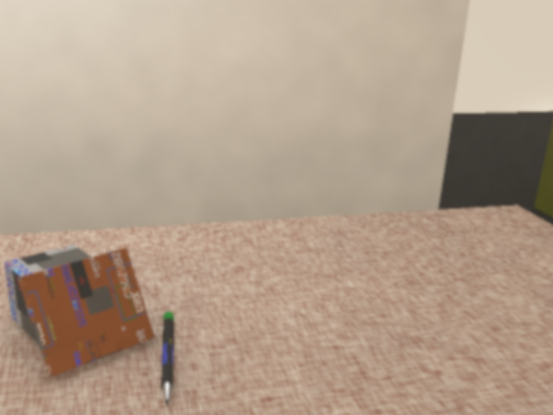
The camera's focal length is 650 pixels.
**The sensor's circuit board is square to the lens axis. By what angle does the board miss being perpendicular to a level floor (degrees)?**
about 20 deg

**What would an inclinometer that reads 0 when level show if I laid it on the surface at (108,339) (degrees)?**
about 60 deg

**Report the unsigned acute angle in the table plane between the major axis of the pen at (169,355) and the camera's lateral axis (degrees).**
about 82 deg

